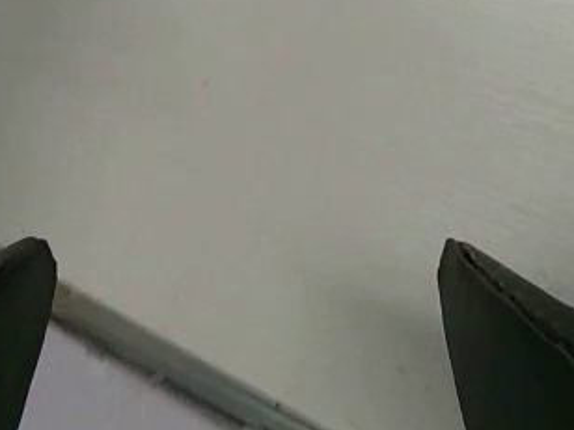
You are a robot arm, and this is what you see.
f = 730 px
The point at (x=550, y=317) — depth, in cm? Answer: 10 cm
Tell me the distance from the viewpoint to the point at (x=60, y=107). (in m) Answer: 0.39 m
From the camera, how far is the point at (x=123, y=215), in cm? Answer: 38 cm
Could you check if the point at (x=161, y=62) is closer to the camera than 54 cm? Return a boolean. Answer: true
